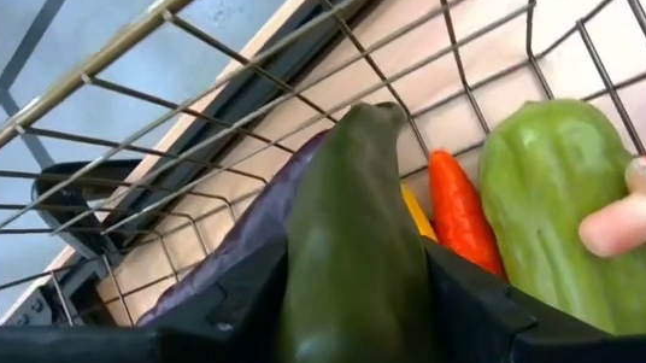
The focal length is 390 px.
Of the two, point column 285, row 76 and the smooth dark green cucumber at column 356, row 243, which is closest to the camera?
smooth dark green cucumber at column 356, row 243

please estimate depth for point column 380, row 315
Use mm. No need to be exact. Just the number.
66

Would you say point column 582, row 56 or point column 454, row 302 is farther from the camera?
point column 582, row 56

How far does point column 248, row 311 lie from the point of view of this shot? Use mm. No need to be exact. Just the number.
66

Range to point column 616, row 60? Use mm. No need to be exact. Just the number.
162

